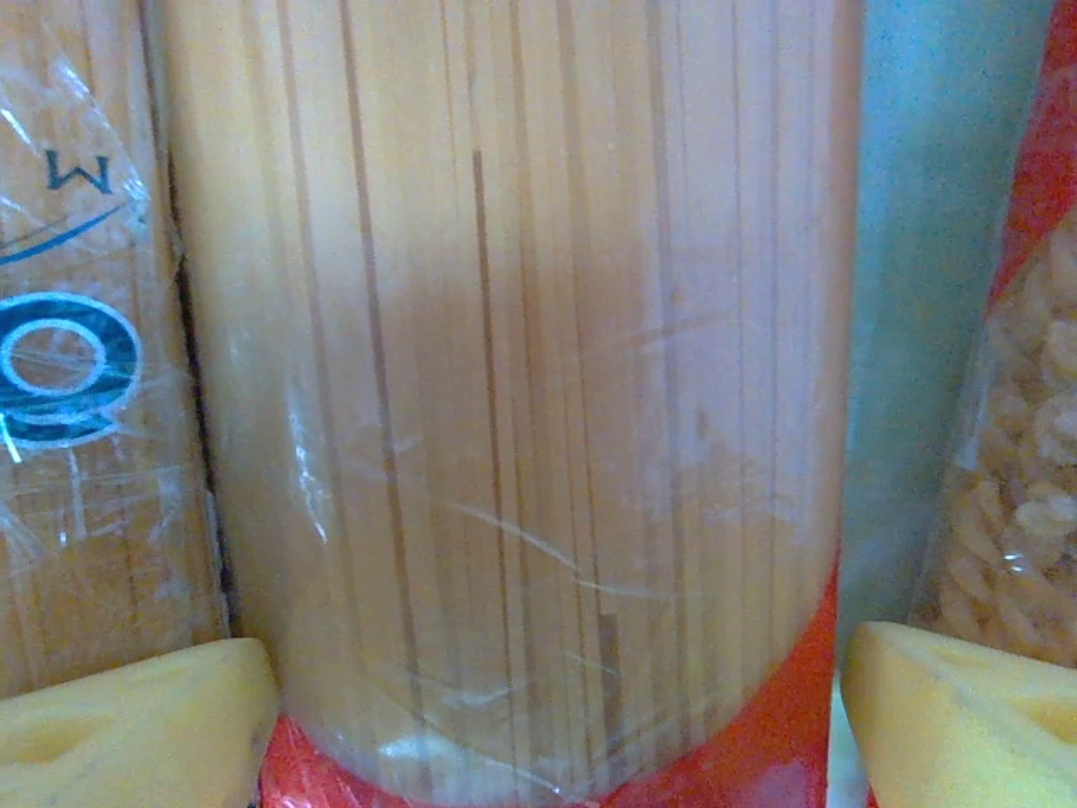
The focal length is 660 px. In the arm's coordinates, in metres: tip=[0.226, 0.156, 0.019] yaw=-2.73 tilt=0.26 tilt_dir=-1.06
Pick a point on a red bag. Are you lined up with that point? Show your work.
Red bag: pixel (1029, 470)
Going straight down, the gripper lands at: (555, 661)
Error right in the picture ≈ 0.067 m
Error up in the picture ≈ 0.025 m
Picture right, in the arm's axes = (cos(yaw), sin(yaw)) = (cos(-2.73), sin(-2.73)) = (-0.916, -0.400)
Picture up, in the arm's axes = (-sin(yaw), cos(yaw)) = (0.400, -0.916)
Move = error right × picture right + error up × picture up = 0.067 × (-0.916, -0.400) + 0.025 × (0.400, -0.916) = (-0.051, -0.050) m
New position = tip + move = (0.226, 0.156) + (-0.051, -0.050) = (0.175, 0.106) m
Length of the move = √((-0.051)² + (-0.050)²) = 0.071 m
Lined up (within 0.02 m)? 0.071 ≥ 0.02, so no
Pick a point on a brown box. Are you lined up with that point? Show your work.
Brown box: pixel (86, 421)
Going straight down, the gripper lands at: (555, 661)
Error right in the picture ≈ -0.050 m
Error up in the picture ≈ 0.039 m
Picture right, in the arm's axes = (cos(yaw), sin(yaw)) = (cos(-2.73), sin(-2.73)) = (-0.916, -0.400)
Picture up, in the arm's axes = (-sin(yaw), cos(yaw)) = (0.400, -0.916)
Move = error right × picture right + error up × picture up = -0.050 × (-0.916, -0.400) + 0.039 × (0.400, -0.916) = (0.061, -0.016) m
New position = tip + move = (0.226, 0.156) + (0.061, -0.016) = (0.287, 0.140) m
Length of the move = √(0.061² + (-0.016)²) = 0.063 m
Lined up (within 0.02 m)? 0.063 ≥ 0.02, so no
